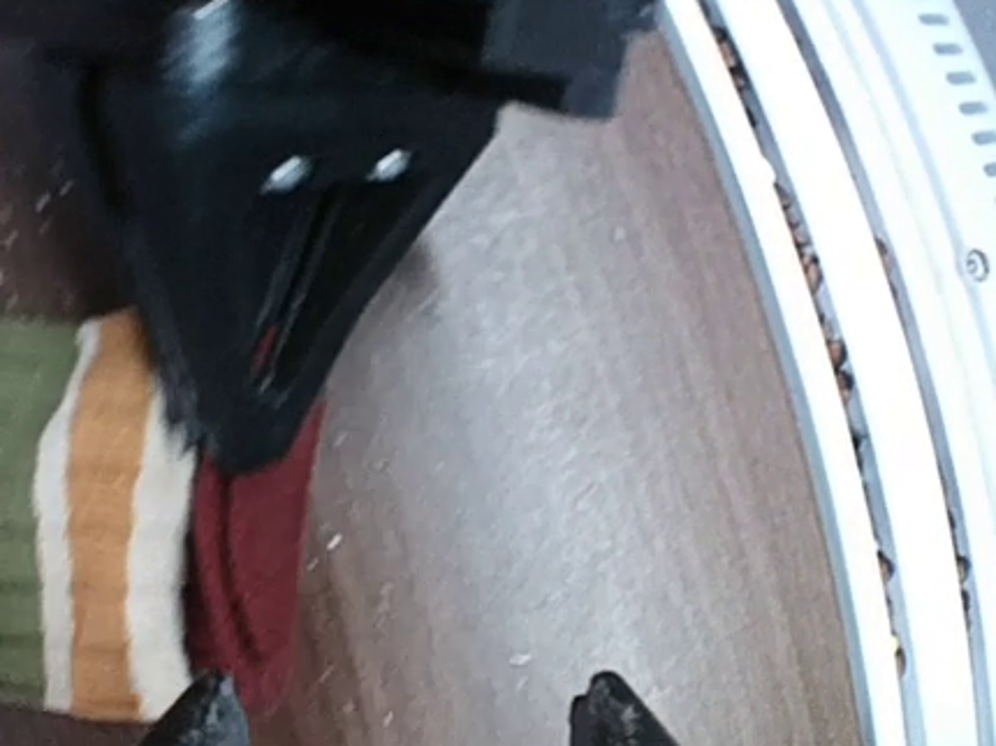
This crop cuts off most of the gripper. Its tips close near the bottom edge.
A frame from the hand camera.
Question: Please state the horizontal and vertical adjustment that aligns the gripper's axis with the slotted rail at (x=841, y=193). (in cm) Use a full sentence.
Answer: Aiming the tool tip at the slotted rail at (x=841, y=193) without moving forward requires 12.0 cm right and 3.7 cm up.

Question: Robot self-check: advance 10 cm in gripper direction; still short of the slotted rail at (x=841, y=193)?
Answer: Yes

